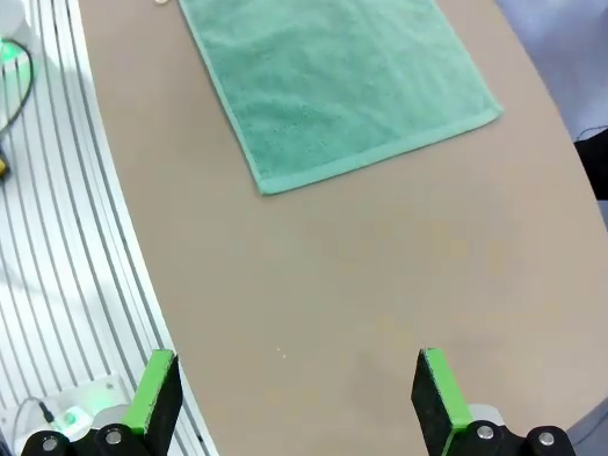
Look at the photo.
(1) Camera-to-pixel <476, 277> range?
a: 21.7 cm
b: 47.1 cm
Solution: b
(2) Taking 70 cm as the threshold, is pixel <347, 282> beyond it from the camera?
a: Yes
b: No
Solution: b
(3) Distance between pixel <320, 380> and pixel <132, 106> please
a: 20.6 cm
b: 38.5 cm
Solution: b
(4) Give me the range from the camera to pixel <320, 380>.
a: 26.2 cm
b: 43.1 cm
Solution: b
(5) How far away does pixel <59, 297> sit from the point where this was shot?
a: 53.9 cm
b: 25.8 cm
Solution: a
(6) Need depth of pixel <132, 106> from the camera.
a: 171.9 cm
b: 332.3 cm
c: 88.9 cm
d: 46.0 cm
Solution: d
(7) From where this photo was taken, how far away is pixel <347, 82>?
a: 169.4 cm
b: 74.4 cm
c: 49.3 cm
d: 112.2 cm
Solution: c
